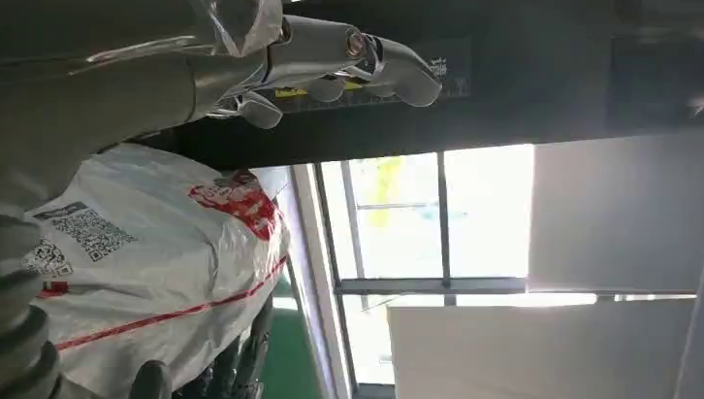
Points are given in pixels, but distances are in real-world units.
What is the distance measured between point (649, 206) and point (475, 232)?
794mm

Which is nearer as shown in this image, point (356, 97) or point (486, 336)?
point (356, 97)

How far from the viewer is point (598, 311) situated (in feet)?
6.816

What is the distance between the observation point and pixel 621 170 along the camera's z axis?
1872 mm

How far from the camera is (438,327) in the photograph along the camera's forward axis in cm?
230.3

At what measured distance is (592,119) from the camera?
1.026 ft

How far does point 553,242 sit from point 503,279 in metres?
0.395

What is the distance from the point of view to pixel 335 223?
2.657 metres

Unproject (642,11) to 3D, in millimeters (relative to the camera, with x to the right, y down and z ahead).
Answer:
(193, -126, 281)

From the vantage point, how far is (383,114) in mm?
342

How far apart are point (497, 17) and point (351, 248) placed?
2445mm

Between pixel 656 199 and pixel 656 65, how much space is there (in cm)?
195.1

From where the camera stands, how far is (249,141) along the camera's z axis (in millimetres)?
370

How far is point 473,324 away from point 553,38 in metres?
2.157

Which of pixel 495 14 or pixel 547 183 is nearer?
pixel 495 14

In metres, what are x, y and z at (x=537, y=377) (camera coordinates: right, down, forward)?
(0.988, 0.947, 2.237)

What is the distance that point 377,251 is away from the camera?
260.4cm

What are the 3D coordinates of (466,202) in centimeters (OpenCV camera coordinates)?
(62.1, 1.6, 227.9)

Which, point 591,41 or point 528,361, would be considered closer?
point 591,41

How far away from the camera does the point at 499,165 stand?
216.2 cm

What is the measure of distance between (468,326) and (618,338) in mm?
714
